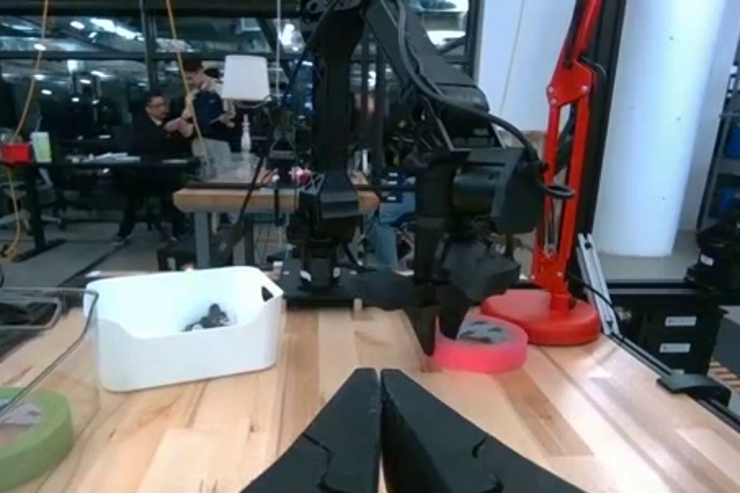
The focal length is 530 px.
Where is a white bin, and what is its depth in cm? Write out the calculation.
Location: (152, 356)
Edge pixels: (96, 337), (281, 314)
Size in the image = √((281 - 96)² + (337 - 314)²) = 186 px
Physical size ≈ 18.0 cm
Depth = focal length · physical size / size in the image = 530 · 18.0 / 186 = 51.3 cm
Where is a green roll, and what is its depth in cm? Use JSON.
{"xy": [18, 459], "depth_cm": 37.9}
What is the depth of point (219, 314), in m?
0.65
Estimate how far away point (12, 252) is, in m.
4.10
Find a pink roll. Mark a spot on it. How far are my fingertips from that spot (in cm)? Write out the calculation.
Where the fingertips would meet: at (380, 391), depth ≈ 11.0 cm
Pink roll: at (485, 350), depth ≈ 55.6 cm
Ahead = object depth - fingertip depth = 55.6 - 11.0 = 44.6 cm
Right of the fingertips ≈ 15.2 cm
Down from the fingertips ≈ 3.4 cm
Straight-line distance = √(ahead² + right² + down²) = √(44.6² + 15.2² + 3.4²) = 47.2 cm
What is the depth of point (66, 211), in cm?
477.7
